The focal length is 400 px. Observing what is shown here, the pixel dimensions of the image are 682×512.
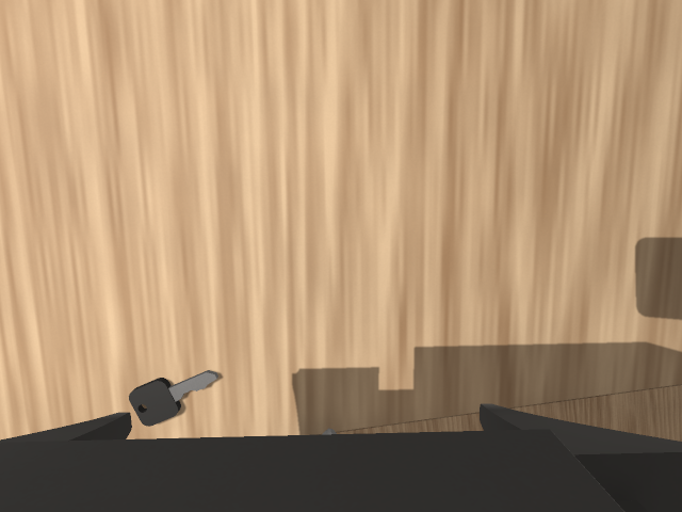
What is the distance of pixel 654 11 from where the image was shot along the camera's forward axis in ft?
0.54

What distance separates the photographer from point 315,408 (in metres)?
0.19

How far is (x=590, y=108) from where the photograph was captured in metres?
0.17

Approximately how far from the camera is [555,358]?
0.605 ft

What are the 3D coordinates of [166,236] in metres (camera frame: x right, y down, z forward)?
(-0.075, -0.009, 0.175)

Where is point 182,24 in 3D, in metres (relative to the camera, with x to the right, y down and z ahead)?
(-0.064, -0.093, 0.163)

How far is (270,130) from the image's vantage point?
16.9 cm

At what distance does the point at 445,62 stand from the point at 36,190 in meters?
0.18

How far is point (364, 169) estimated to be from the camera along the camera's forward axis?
17.2 centimetres

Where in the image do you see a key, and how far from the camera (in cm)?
(165,397), 18.2 cm

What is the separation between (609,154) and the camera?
17.1 centimetres

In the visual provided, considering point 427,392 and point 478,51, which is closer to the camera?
point 478,51

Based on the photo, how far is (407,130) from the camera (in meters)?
0.17

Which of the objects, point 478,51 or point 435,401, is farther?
point 435,401

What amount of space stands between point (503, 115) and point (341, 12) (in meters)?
0.08

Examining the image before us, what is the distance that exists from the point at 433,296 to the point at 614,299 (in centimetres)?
8.1

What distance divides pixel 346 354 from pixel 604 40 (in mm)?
170
